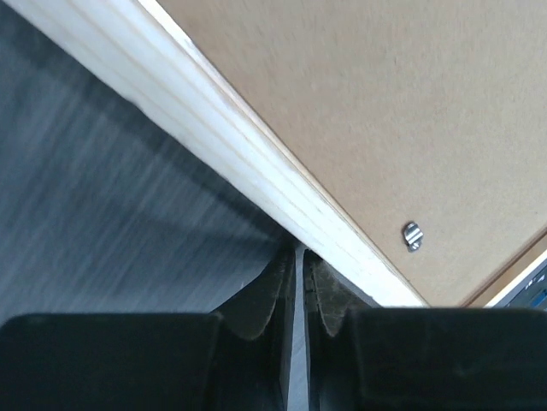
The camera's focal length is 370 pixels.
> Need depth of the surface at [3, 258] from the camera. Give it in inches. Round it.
4 inches
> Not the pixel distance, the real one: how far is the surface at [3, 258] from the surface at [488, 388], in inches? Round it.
5 inches
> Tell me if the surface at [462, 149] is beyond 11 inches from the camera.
no
